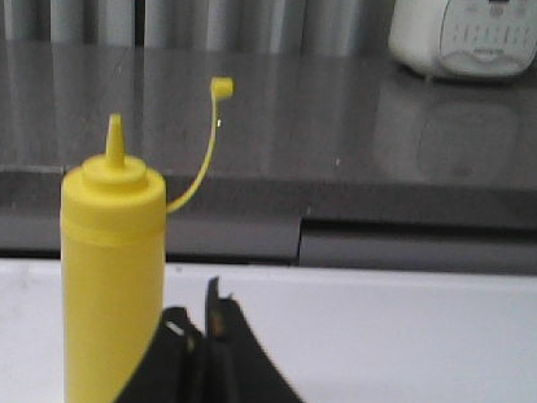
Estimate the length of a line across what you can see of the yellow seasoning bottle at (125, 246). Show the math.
Actual size ≈ 6.3 cm
Edges: (62, 226), (164, 259)
Apparent size = √((164 - 62)² + (259 - 226)²) = 107 px
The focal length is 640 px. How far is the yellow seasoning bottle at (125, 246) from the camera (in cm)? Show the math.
Depth = focal length · actual size / apparent size = 640 · 6.3 / 107 = 37.7 cm
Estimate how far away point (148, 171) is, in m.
0.39
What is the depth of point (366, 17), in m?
1.17
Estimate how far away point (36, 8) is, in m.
1.17
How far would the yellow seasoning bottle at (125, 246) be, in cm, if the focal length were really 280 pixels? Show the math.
Depth = focal length · actual size / apparent size = 280 · 6.3 / 107 = 16.5 cm
